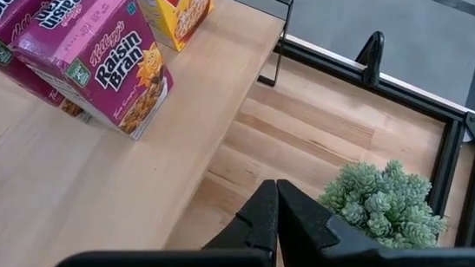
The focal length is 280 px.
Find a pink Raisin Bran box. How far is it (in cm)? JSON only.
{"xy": [91, 50], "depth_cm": 17.5}
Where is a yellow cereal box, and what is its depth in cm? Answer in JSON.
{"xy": [175, 6], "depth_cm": 26.1}
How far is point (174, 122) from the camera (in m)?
0.28
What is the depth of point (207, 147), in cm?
27.7
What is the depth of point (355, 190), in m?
0.30
